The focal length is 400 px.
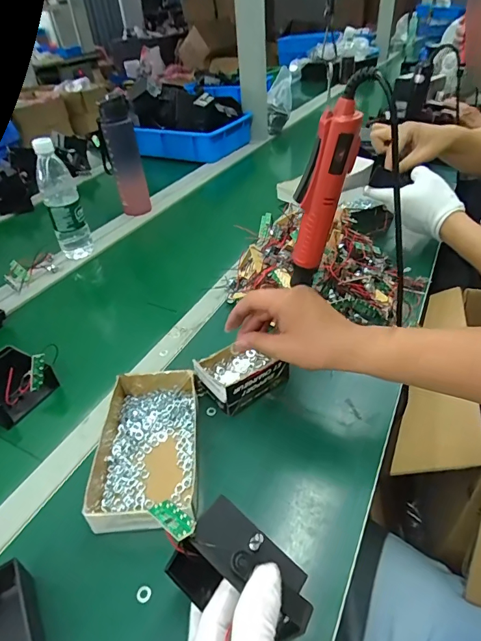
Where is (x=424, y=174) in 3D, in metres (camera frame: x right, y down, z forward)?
(0.312, -0.247, 0.681)

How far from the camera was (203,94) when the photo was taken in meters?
1.205

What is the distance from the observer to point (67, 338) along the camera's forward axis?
0.791 m

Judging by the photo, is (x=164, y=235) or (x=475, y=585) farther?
(x=164, y=235)

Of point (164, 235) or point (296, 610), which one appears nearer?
point (296, 610)

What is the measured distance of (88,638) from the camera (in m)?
0.332

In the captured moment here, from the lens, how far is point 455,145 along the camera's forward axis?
2.602 feet

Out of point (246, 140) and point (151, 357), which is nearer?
point (151, 357)

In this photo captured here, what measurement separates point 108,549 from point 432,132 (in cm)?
83.1

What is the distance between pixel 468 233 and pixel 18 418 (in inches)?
28.13

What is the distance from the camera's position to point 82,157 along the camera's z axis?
4.060 feet

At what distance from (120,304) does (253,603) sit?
865mm

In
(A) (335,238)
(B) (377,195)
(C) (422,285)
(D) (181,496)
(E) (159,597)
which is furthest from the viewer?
(B) (377,195)

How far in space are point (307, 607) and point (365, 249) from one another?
1.666 feet

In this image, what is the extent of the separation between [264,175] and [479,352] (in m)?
1.232

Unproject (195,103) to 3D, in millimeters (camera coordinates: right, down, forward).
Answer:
(-135, -649, 1206)

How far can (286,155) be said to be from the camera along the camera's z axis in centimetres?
152.7

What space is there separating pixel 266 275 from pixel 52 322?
42.5 cm

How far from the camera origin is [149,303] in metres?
1.142

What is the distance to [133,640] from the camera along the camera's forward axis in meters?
0.328

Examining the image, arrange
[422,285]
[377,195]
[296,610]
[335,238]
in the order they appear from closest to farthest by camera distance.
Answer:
[296,610], [335,238], [422,285], [377,195]

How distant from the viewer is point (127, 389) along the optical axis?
513 millimetres

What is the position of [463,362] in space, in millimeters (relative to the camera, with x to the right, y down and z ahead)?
(212, 40, 382)
